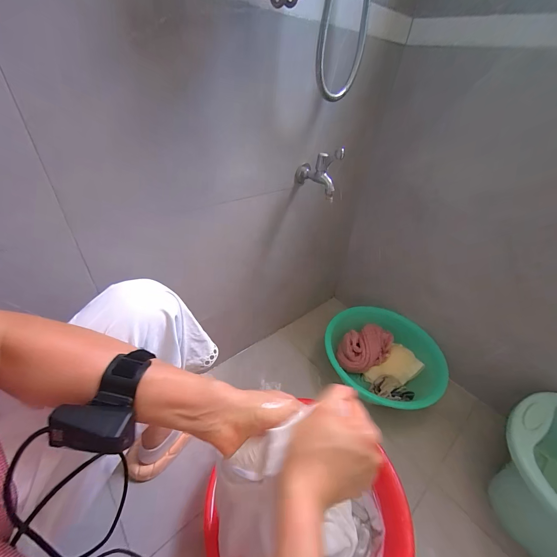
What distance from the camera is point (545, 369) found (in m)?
0.77

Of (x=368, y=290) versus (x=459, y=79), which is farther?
(x=368, y=290)

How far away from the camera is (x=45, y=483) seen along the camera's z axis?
29.6 centimetres

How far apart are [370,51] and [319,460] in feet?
2.38

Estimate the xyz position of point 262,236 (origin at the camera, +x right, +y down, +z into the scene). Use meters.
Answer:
(-0.041, -0.106, 0.671)

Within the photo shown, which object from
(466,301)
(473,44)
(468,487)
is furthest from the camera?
(466,301)

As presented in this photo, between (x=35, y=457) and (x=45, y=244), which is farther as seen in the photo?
(x=45, y=244)

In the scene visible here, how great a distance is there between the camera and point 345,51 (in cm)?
50.9

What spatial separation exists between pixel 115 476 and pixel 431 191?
1.05m

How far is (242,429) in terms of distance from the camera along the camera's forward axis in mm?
272

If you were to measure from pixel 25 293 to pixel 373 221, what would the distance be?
0.83 m

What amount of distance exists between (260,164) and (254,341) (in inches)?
22.75

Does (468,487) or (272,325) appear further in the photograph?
(272,325)

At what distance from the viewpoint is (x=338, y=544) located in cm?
50.4

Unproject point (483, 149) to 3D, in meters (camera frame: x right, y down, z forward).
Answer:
(0.492, -0.309, 0.644)

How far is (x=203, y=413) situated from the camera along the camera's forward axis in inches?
10.75

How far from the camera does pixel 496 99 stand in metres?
0.58

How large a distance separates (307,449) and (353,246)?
0.74 meters

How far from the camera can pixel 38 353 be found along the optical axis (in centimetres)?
25.1

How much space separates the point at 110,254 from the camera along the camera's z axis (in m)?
0.48

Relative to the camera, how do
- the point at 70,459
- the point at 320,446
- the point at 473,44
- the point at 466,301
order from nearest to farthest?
the point at 320,446 → the point at 70,459 → the point at 473,44 → the point at 466,301

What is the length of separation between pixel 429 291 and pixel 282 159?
67.9 centimetres

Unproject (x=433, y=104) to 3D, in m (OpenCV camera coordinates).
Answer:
(0.378, -0.422, 0.652)
